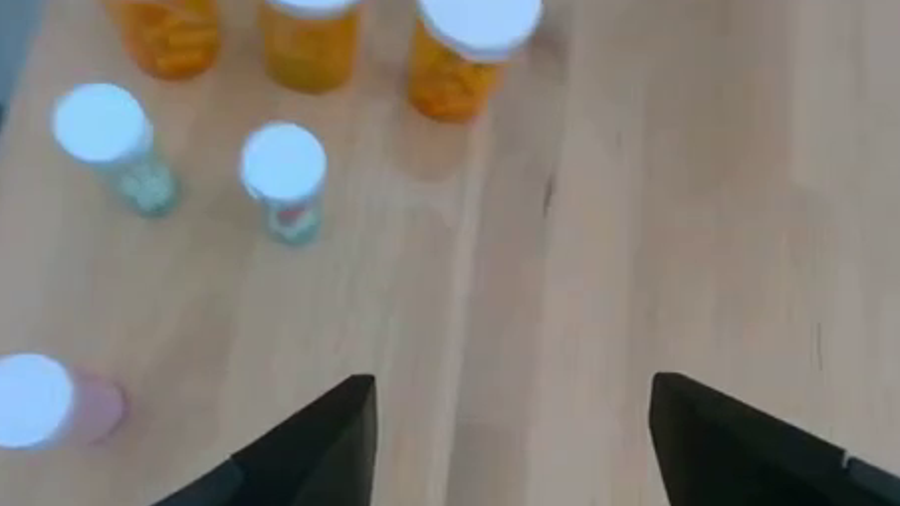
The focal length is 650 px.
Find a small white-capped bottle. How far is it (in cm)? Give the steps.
Position in the image: (104, 132)
Opposite edges: (98, 170), (149, 119)
Apparent span = √((149 − 98)² + (170 − 119)²) = 72 px
Real span ≈ 2.2 cm
Distance from the camera = focal length × real span ÷ apparent span = 650 × 2.2 ÷ 72 = 19.9 cm
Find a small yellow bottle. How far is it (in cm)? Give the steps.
Position in the image: (480, 6)
Opposite edges: (417, 25), (528, 37)
Apparent span = √((528 − 417)² + (37 − 25)²) = 112 px
Real span ≈ 4.0 cm
Distance from the camera = focal length × real span ÷ apparent span = 650 × 4.0 ÷ 112 = 23.2 cm
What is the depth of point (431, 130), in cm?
29.0
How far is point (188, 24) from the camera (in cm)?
24.1
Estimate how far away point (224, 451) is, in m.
0.25
